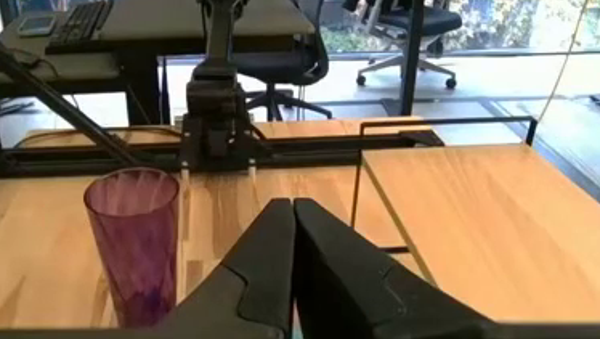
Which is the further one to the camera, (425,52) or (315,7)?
(425,52)

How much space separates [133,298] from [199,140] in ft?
1.203

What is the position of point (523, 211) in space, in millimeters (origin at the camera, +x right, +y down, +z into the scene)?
(205, 37, 505)

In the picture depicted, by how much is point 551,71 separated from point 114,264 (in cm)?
396.9

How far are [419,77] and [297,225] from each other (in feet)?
12.134

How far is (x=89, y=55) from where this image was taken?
3.728ft

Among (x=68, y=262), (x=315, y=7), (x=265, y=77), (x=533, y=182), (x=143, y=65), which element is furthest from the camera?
(x=315, y=7)

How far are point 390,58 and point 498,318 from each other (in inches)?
129.04

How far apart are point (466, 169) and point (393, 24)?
2.909 metres

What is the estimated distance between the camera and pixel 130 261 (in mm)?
479

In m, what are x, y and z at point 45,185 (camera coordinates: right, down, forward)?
(-0.393, 0.025, 0.770)

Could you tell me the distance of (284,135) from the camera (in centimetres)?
94.8

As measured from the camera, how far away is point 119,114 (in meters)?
1.108

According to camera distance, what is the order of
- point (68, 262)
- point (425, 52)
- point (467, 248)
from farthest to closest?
point (425, 52)
point (68, 262)
point (467, 248)

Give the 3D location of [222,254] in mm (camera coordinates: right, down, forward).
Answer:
(-99, 106, 655)

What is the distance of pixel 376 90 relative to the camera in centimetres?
343.1

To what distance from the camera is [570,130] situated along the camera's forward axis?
3073 mm

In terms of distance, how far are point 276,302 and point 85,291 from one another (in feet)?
1.914

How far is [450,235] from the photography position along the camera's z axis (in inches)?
18.38

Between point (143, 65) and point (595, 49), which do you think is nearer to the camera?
point (143, 65)

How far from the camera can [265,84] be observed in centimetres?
283.8

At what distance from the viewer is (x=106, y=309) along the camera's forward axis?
562 mm
